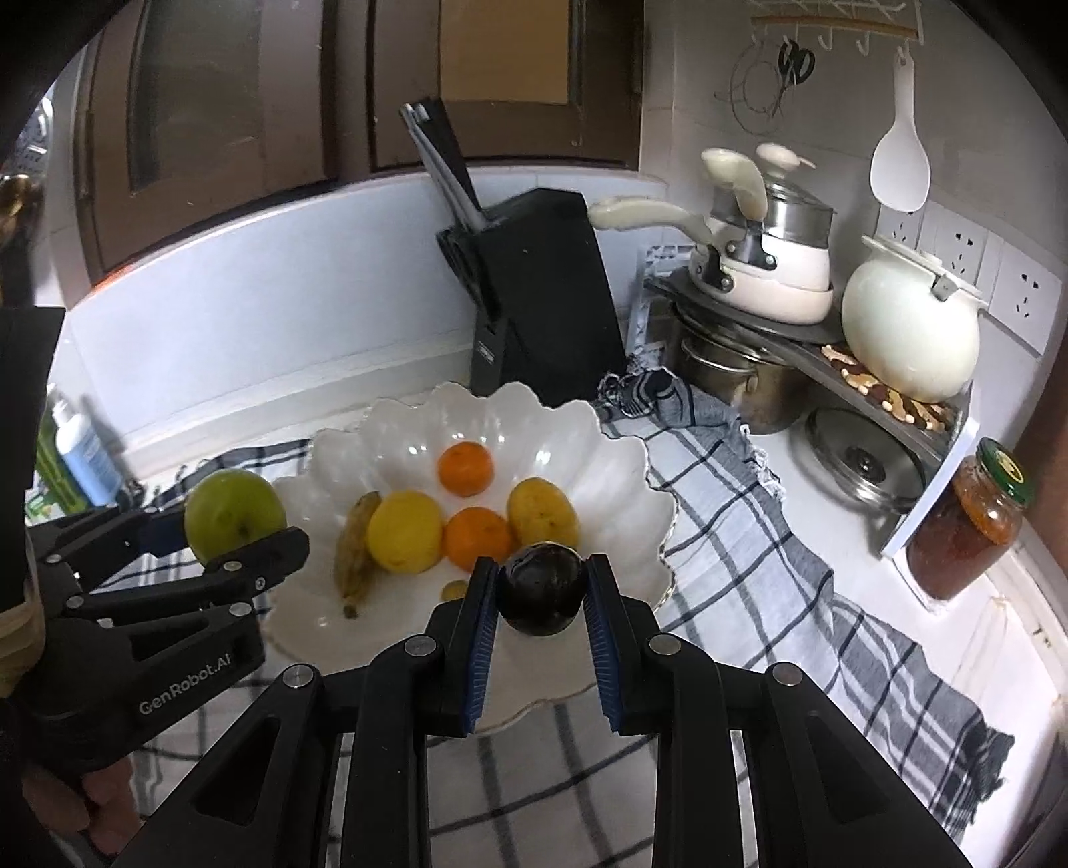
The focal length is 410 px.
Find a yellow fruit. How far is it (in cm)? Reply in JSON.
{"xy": [406, 525], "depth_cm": 26.1}
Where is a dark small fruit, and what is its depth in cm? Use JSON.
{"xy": [543, 579], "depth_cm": 10.7}
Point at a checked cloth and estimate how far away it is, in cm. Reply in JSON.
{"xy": [554, 790], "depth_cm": 17.9}
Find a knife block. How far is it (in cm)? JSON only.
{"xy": [532, 272], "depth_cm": 33.4}
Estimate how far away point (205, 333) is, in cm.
32.8
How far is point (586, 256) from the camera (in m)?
0.34
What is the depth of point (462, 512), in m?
0.28
